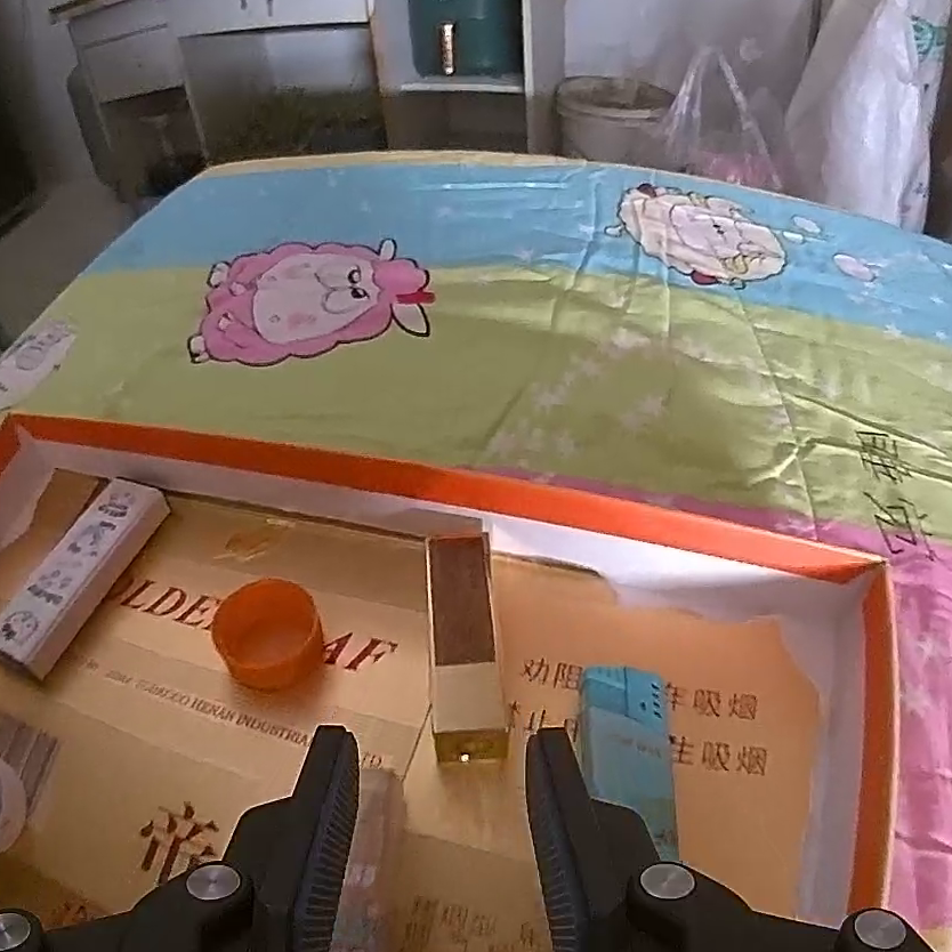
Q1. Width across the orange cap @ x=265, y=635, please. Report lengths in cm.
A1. About 3.0 cm.

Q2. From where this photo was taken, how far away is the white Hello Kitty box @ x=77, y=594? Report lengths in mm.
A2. About 197 mm.

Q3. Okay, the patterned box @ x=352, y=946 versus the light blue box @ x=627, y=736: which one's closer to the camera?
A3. The patterned box.

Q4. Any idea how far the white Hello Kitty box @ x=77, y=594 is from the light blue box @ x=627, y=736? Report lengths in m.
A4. About 0.164 m.

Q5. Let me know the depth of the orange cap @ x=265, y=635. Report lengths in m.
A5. About 0.194 m.

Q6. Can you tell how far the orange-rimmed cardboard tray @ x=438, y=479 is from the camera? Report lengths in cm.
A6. About 19.2 cm.

